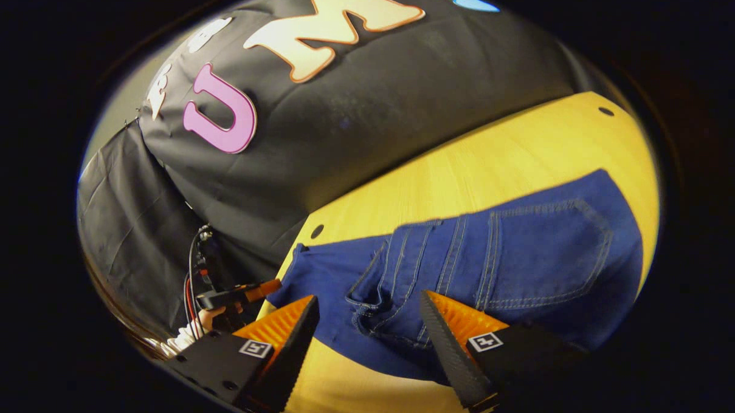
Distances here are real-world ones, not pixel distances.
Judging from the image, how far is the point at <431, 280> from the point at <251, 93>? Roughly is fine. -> about 56 cm
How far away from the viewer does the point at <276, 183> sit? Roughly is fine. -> about 57 cm
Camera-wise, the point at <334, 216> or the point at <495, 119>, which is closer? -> the point at <495, 119>
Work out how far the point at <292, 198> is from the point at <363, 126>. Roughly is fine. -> about 35 cm
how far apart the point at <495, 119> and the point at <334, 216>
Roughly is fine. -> about 49 cm
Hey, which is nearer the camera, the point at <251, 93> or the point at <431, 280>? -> the point at <431, 280>
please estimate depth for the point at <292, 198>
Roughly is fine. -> about 61 cm
